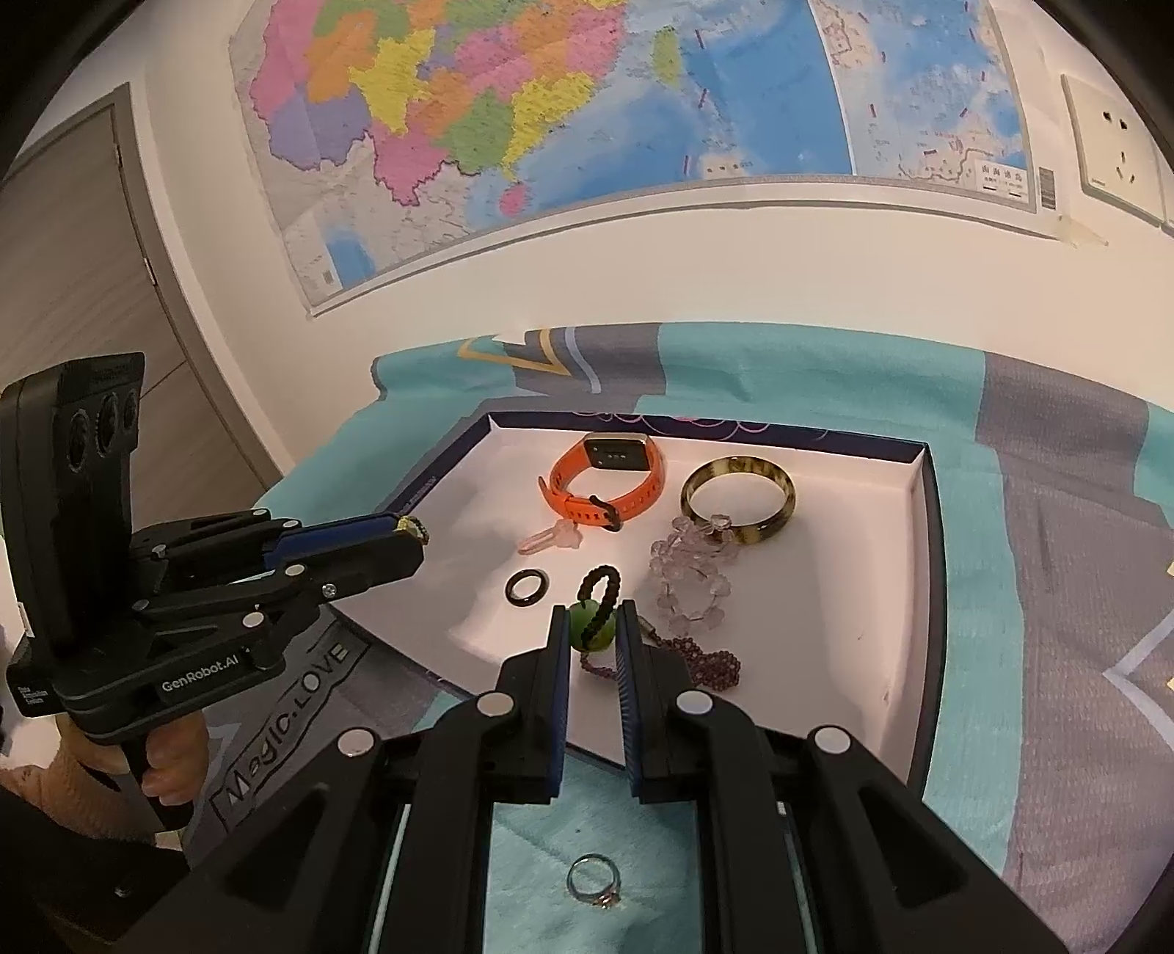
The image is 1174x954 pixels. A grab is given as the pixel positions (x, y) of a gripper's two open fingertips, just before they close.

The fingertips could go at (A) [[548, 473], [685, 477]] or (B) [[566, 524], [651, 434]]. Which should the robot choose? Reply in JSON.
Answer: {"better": "A", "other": "blocked"}

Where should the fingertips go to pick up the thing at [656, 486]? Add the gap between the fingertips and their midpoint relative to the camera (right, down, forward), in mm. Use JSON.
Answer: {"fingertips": [[533, 489], [676, 483]], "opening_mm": 89, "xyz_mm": [7, -12, 263]}

